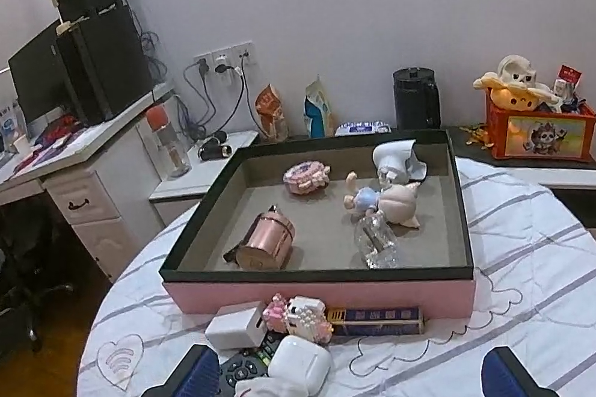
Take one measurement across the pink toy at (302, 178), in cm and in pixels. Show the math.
Real size ~ 5.8 cm
Edge pixels: (286, 184), (330, 169)
Size in pixels = sqrt((330 - 286)**2 + (184 - 169)**2) = 46 px
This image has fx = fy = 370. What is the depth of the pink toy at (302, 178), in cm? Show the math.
Depth = focal length * real size / size in pixels = 370 * 5.8 / 46 = 46.7 cm
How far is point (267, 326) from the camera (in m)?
0.312
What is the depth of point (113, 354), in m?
0.320
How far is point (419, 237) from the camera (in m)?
0.375
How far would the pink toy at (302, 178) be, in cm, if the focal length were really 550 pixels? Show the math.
Depth = focal length * real size / size in pixels = 550 * 5.8 / 46 = 69.3 cm
